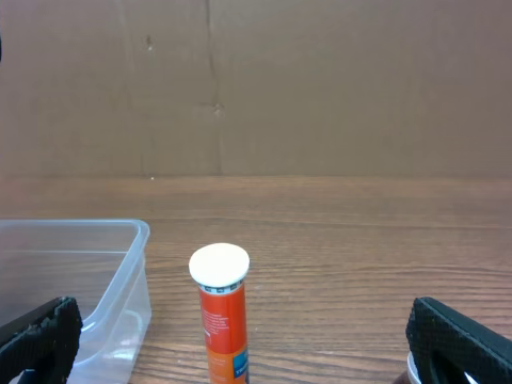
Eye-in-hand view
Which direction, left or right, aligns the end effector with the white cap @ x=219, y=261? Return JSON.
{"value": "left"}
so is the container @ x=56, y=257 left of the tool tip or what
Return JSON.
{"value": true}
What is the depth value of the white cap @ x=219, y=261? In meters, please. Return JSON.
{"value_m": 0.199}
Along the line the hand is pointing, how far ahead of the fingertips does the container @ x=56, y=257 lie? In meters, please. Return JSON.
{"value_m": 0.209}
